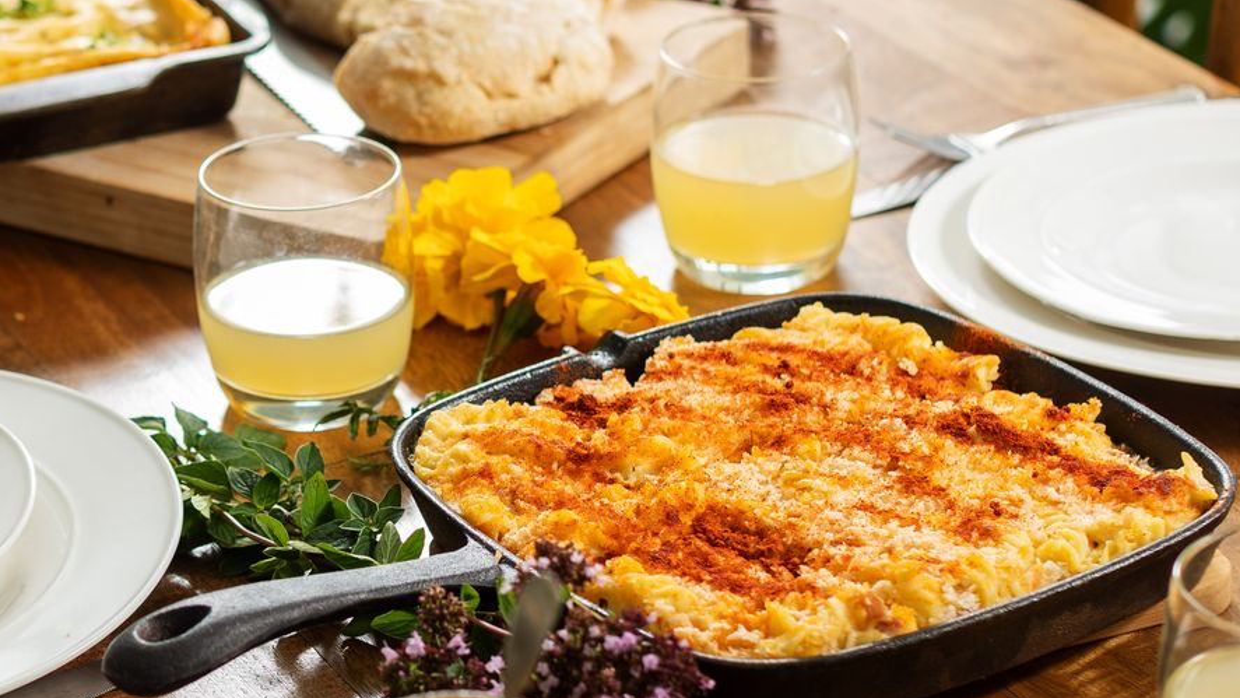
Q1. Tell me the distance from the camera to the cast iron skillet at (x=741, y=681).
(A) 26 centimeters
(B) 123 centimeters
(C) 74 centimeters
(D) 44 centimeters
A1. (B) 123 centimeters

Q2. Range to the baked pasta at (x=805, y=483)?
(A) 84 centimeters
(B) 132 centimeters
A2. (B) 132 centimeters

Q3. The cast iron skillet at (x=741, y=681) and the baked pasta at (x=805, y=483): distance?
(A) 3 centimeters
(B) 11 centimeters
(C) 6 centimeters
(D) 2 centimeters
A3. (B) 11 centimeters

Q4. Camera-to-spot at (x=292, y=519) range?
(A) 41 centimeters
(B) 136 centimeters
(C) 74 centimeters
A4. (B) 136 centimeters

